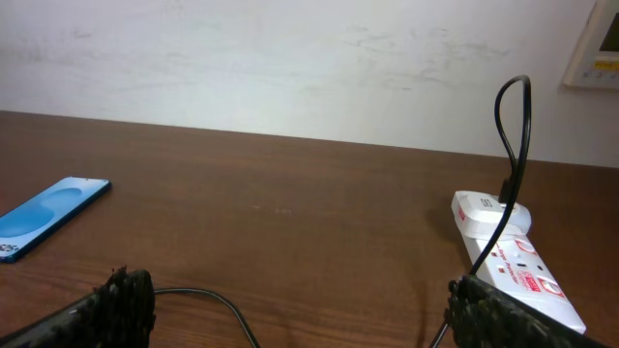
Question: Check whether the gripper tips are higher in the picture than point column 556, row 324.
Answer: Yes

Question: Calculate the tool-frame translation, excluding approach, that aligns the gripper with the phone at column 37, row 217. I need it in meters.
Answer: Left: 0.326m / down: 0.133m

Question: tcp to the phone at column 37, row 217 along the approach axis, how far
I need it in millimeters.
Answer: Roughly 243mm

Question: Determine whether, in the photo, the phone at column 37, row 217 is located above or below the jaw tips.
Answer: Above

